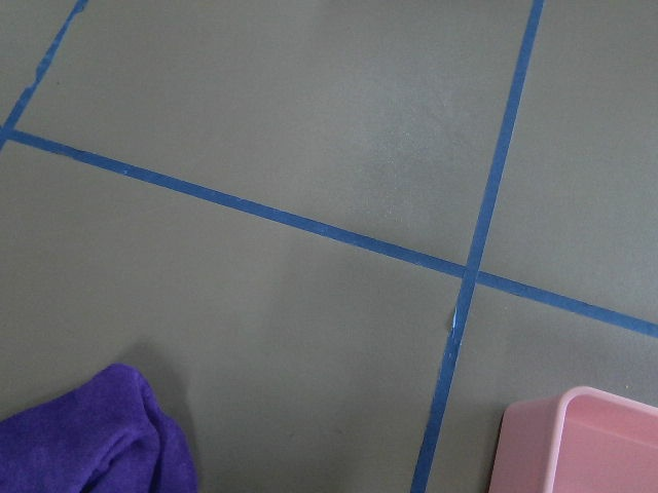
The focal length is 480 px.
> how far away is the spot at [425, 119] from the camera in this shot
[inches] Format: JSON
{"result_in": 15.9}
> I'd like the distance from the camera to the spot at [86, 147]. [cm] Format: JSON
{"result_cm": 39.6}
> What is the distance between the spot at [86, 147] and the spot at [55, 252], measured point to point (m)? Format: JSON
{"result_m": 0.091}
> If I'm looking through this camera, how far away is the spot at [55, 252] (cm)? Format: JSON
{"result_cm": 37.1}
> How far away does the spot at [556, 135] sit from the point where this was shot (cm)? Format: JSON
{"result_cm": 40.0}
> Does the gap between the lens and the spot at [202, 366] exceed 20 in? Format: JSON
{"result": false}
